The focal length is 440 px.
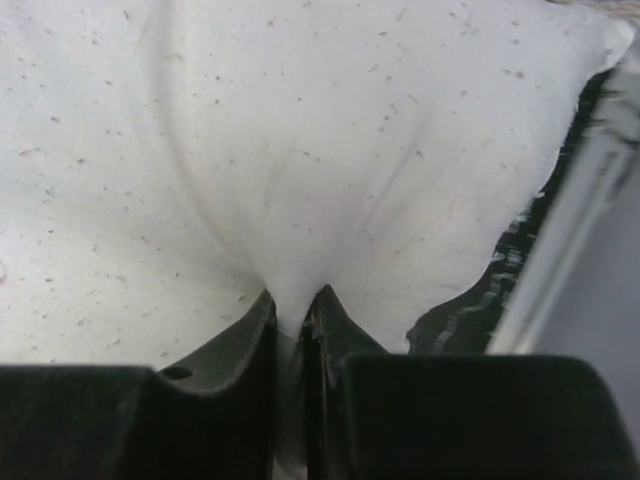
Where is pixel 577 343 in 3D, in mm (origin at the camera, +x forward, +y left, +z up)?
(367, -220, -88)

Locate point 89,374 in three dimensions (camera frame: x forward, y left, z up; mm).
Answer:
(34, 18, -10)

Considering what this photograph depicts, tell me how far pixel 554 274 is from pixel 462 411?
0.390 meters

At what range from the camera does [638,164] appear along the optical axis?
0.379 meters

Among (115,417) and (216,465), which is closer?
(115,417)

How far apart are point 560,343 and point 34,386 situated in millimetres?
414

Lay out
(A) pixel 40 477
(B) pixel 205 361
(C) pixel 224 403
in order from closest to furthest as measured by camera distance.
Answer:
(A) pixel 40 477 → (C) pixel 224 403 → (B) pixel 205 361

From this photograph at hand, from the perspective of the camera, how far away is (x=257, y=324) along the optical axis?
0.103 meters

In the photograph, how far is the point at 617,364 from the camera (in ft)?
1.110

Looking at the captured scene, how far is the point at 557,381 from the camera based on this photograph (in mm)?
34

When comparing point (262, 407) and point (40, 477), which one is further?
point (262, 407)

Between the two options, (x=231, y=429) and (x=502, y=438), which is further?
(x=231, y=429)

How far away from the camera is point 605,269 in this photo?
14.88 inches

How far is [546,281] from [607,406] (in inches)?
14.90

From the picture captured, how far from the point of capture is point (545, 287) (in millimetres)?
369

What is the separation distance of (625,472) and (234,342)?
0.242 feet

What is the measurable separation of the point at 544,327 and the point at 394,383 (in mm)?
387

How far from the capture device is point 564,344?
36.9cm

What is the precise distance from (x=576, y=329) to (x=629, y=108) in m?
0.194

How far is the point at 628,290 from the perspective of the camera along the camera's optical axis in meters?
0.364

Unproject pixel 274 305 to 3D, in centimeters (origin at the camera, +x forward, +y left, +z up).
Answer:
(12.2, 1.3, -1.8)

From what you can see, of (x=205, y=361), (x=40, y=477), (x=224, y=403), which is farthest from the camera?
(x=205, y=361)

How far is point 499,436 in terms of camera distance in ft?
0.102
